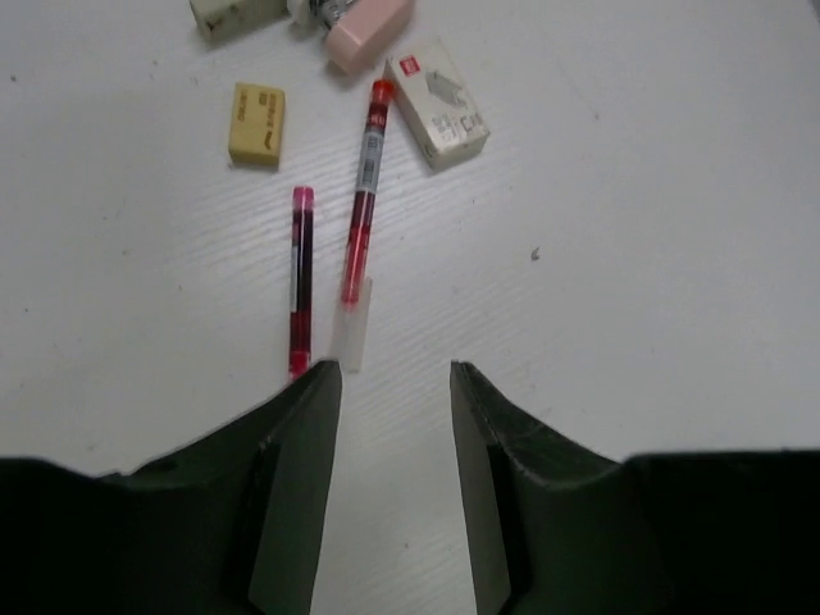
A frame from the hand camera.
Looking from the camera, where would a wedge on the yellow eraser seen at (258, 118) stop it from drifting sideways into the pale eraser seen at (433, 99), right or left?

Right

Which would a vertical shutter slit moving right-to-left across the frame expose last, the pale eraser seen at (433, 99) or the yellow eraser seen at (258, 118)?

The yellow eraser

